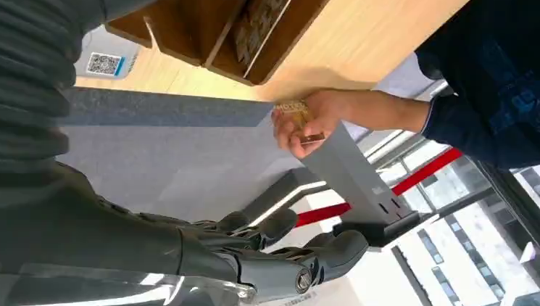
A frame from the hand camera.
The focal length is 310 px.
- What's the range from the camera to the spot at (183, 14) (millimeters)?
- 186 millimeters, roughly.
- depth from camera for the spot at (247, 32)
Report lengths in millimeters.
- The spot at (247, 32) sits about 147 millimeters away.
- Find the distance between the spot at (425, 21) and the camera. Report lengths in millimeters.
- About 477 millimeters.
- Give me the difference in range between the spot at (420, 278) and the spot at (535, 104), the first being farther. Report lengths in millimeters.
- Approximately 3266 millimeters.
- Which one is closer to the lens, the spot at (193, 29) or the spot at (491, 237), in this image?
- The spot at (193, 29) is nearer the lens.
